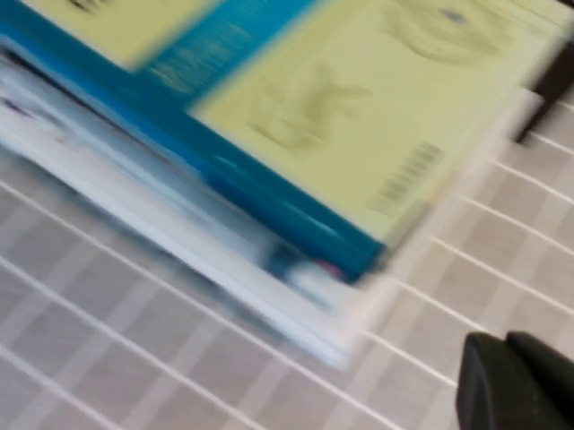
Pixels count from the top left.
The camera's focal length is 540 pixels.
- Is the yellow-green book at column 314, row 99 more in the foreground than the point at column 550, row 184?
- Yes.
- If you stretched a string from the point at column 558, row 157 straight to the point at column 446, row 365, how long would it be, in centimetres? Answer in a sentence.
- The point at column 446, row 365 lies at a distance from the point at column 558, row 157 of about 18 cm.
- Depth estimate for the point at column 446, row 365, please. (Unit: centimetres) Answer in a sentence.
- Seen from the camera, the point at column 446, row 365 lies at a depth of 33 cm.
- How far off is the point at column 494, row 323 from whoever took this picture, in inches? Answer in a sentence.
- From the lens, the point at column 494, row 323 is about 13 in away.
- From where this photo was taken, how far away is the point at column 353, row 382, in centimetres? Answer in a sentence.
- The depth of the point at column 353, row 382 is 32 cm.
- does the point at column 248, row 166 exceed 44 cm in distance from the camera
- No.
